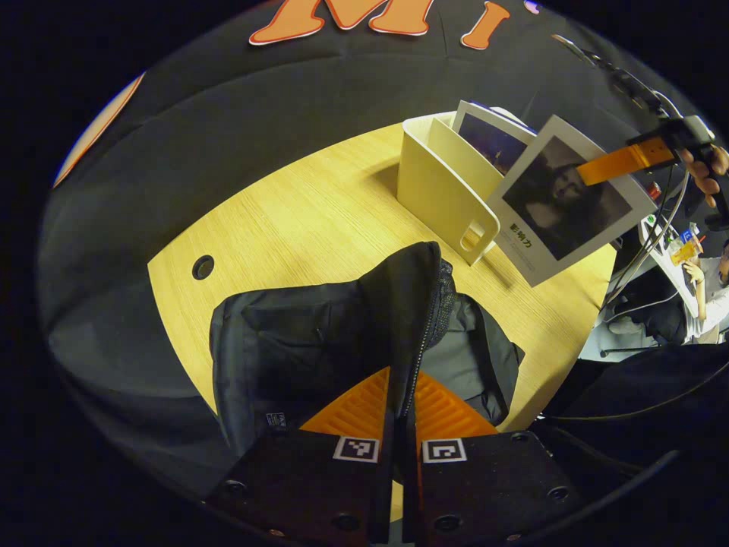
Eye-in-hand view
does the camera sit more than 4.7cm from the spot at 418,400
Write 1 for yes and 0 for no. 1
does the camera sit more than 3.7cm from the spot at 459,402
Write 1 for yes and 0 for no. 1
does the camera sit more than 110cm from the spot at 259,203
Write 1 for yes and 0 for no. 0
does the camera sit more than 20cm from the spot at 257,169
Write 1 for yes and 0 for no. 1
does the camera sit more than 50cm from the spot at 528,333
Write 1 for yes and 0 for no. 0
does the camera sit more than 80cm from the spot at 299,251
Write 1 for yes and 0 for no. 0
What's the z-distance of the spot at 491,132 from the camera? About 30.3cm.
